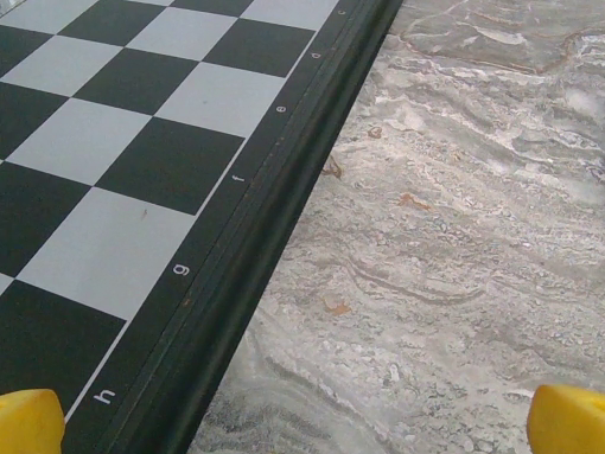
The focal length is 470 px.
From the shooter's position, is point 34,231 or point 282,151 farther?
point 282,151

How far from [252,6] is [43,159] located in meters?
0.13

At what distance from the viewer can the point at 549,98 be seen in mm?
249

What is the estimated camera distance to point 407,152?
22.5 cm

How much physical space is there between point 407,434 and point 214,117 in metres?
0.13

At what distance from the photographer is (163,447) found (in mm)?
128

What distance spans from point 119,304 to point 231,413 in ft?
0.17

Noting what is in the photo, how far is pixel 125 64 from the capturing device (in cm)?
20.4

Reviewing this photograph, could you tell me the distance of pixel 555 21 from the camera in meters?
0.30

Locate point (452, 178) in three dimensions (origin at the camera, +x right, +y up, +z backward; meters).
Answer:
(0.068, 0.022, -0.214)

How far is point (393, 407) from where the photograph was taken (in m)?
0.15

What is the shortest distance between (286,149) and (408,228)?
2.45 inches

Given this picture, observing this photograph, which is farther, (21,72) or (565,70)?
(565,70)

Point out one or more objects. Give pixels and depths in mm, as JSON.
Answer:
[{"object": "chessboard", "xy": [78, 133], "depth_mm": 175}]

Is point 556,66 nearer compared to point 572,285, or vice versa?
point 572,285

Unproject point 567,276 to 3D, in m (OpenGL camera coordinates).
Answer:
(0.101, -0.019, -0.180)

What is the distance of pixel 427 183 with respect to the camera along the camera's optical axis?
21.2 cm

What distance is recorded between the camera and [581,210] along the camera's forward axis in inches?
7.90
